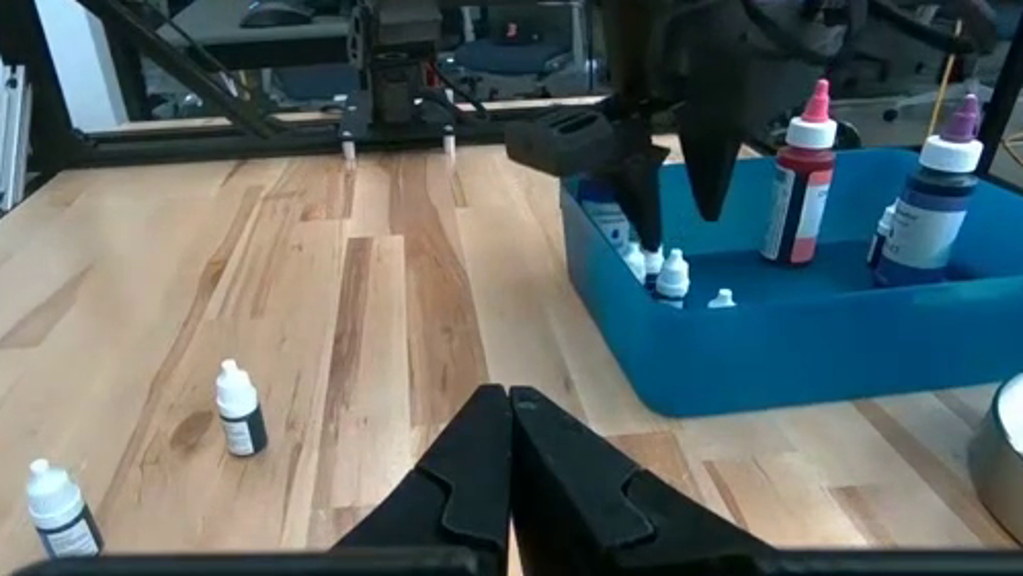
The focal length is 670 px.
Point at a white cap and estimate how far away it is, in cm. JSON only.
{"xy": [236, 390], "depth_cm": 30.3}
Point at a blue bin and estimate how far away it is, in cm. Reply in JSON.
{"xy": [823, 339], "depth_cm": 30.4}
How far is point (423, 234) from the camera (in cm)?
52.8
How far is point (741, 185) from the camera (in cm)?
45.7
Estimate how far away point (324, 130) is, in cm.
74.6
